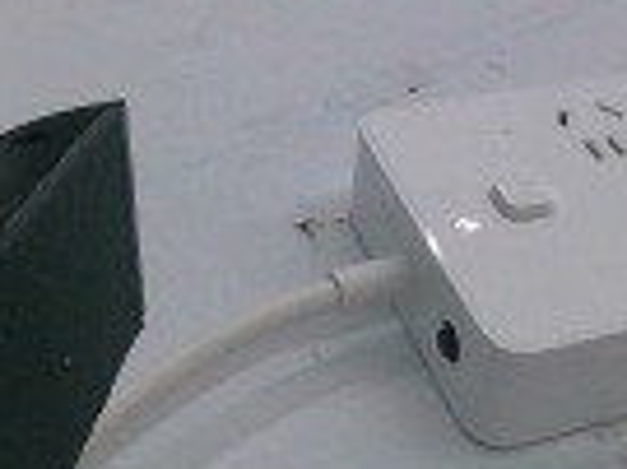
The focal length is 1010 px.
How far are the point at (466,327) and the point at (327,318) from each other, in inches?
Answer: The point at (466,327) and the point at (327,318) are 1.8 inches apart.
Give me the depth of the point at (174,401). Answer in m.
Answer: Seen from the camera, the point at (174,401) lies at a depth of 0.221 meters.
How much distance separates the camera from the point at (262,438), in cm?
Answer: The point at (262,438) has a depth from the camera of 21.4 centimeters.
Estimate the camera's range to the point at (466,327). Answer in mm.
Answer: The point at (466,327) lies at roughly 204 millimeters from the camera.
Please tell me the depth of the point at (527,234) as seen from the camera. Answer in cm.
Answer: Along the camera's viewing axis, the point at (527,234) is 22.0 centimeters out.
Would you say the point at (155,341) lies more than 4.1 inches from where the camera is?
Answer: yes
